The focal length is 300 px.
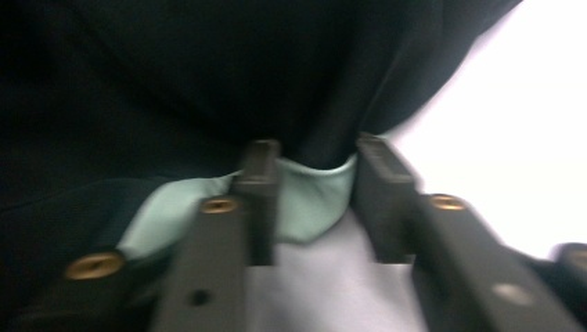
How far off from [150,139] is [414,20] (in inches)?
3.55

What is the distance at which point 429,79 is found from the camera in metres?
0.111

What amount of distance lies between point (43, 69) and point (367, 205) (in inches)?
4.14

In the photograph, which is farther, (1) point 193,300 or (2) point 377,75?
(2) point 377,75

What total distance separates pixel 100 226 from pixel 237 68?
0.071 m

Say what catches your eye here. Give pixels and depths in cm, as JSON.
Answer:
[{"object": "black cloth", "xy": [173, 76], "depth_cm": 8.6}]

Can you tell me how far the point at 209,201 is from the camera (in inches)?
2.94

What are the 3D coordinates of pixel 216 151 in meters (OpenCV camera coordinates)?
(-0.026, -0.005, 0.104)

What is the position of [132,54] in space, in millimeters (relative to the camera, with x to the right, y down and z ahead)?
(-44, -31, 83)

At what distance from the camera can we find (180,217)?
0.096 m

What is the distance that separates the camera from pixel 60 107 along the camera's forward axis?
0.094 m

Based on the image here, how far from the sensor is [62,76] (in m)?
0.090

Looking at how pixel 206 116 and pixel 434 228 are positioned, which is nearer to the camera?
pixel 434 228

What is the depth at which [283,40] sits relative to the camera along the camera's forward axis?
81mm

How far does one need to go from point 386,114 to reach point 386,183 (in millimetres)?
44

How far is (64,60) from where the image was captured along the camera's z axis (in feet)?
0.284

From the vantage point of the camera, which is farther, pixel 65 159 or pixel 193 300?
pixel 65 159

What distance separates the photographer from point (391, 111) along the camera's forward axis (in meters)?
0.113
